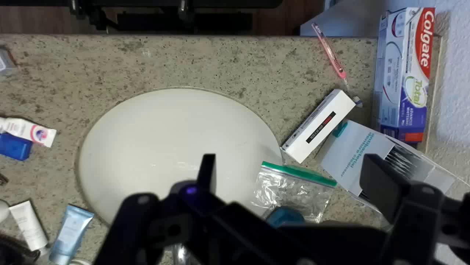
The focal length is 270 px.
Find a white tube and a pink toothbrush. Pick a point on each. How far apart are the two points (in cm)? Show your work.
White tube: pixel (29, 225), depth: about 52.7 cm
Pink toothbrush: pixel (330, 53), depth: about 52.8 cm
Offset across the image: about 67.7 cm
Depth offset = 52.8 - 52.7 = 0.1 cm
Straight-line distance = sqrt(offset across the image^2 + depth offset^2) = sqrt(67.7^2 + 0.1^2) = 67.7 cm
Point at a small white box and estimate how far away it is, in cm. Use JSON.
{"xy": [318, 127], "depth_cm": 51.9}
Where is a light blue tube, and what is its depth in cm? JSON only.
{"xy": [71, 234], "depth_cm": 53.8}
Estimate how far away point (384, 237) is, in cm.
8.8
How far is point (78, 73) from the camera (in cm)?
49.6
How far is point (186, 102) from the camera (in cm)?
53.3
